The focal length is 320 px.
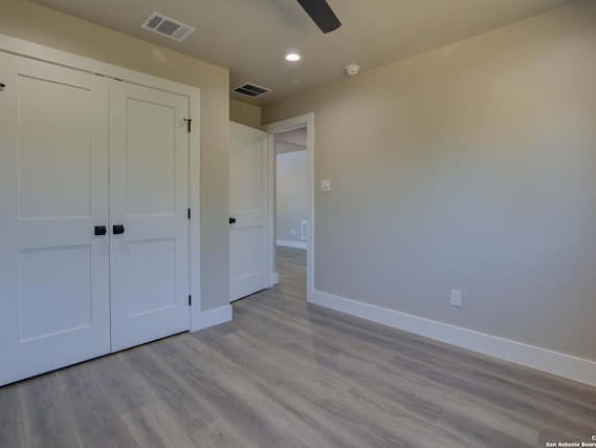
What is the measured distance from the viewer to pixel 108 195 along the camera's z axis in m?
2.40

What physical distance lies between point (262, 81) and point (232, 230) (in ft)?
5.47

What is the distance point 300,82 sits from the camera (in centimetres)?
340

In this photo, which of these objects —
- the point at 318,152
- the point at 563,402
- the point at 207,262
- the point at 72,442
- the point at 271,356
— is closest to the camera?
the point at 72,442

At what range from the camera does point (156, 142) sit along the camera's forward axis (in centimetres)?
263

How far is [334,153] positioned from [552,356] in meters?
2.51

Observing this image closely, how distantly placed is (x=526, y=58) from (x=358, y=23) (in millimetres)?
1210

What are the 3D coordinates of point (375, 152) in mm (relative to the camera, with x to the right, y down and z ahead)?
(764, -699, 3101)

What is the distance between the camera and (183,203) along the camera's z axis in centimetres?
281

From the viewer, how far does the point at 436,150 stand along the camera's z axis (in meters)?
2.68

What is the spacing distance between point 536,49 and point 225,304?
128 inches

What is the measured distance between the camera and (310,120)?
11.9 feet

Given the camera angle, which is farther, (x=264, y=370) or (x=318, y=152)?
(x=318, y=152)

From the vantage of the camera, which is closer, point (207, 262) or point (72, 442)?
point (72, 442)

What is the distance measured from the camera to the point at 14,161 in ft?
6.62

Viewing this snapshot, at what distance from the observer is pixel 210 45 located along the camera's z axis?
2.61 m

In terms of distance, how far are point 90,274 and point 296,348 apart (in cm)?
166

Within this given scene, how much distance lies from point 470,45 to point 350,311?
261cm

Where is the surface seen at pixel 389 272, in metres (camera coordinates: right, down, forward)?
(0.88, 0.46, 3.03)

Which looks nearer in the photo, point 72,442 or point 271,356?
point 72,442

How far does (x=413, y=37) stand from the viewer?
97.0 inches

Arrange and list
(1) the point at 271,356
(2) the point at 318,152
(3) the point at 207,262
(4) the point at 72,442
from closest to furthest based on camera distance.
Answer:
(4) the point at 72,442 < (1) the point at 271,356 < (3) the point at 207,262 < (2) the point at 318,152

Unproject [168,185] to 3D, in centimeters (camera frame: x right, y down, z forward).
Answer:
(-110, -33, 271)
